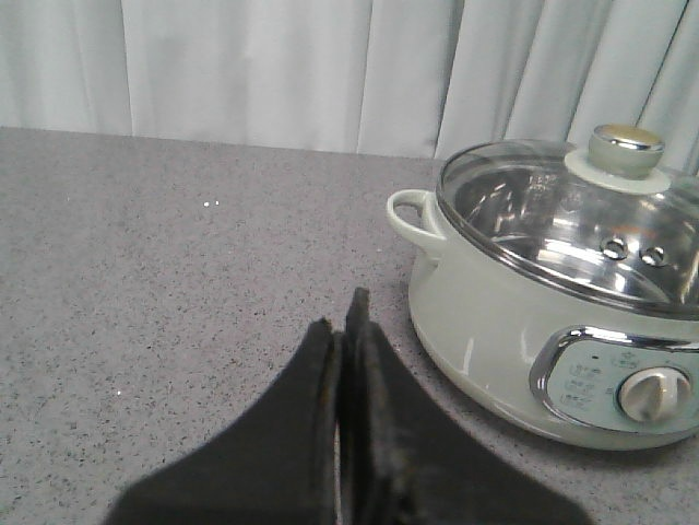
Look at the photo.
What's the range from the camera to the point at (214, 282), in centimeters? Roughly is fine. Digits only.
50
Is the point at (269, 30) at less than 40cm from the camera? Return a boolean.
False
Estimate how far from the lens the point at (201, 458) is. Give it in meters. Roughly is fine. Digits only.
0.06
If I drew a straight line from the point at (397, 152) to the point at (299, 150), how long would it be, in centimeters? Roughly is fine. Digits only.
14
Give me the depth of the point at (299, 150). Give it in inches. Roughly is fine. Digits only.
31
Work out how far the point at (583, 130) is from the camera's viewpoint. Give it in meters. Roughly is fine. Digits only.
0.78
